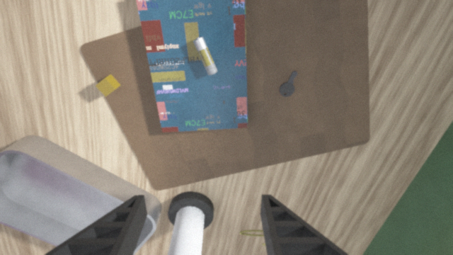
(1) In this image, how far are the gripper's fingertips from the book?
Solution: 270 mm
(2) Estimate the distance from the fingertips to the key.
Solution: 301 mm
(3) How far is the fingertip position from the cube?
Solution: 308 mm
